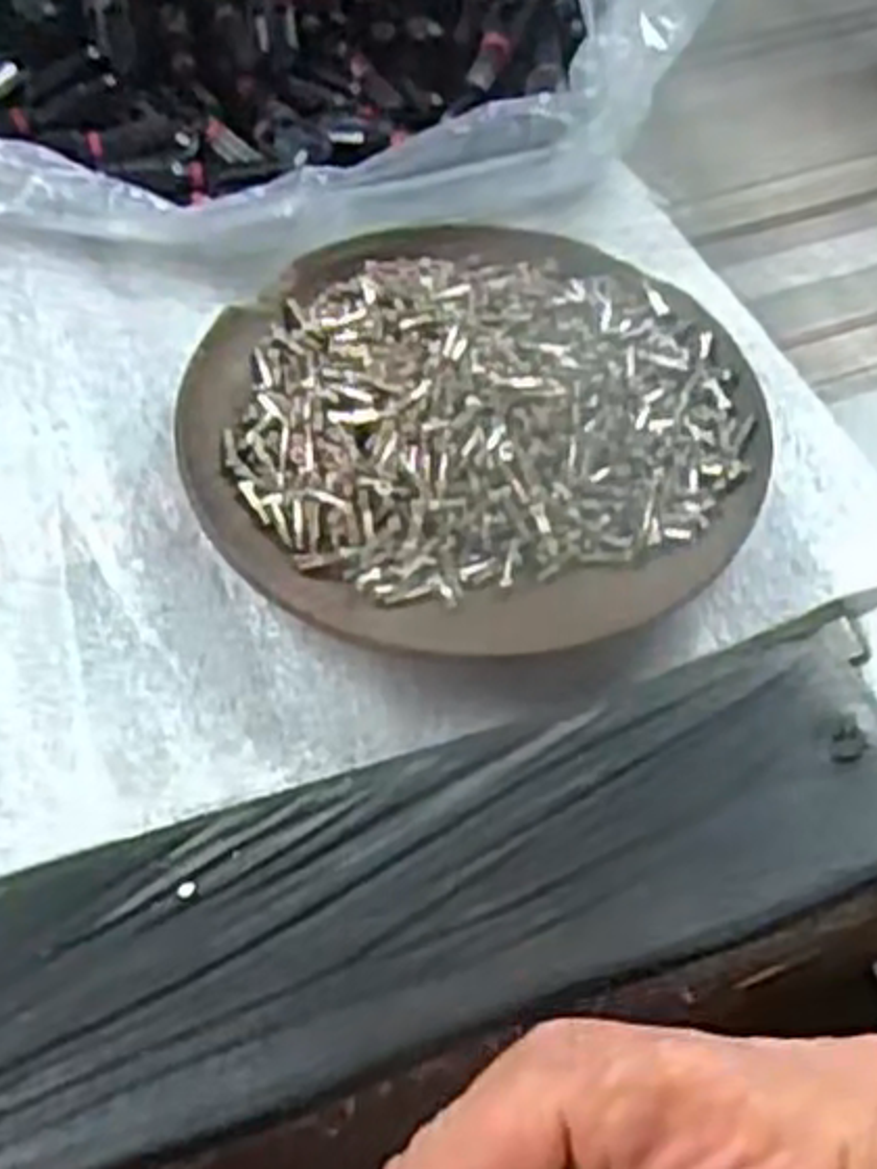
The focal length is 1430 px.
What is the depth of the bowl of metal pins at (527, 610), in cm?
29.0
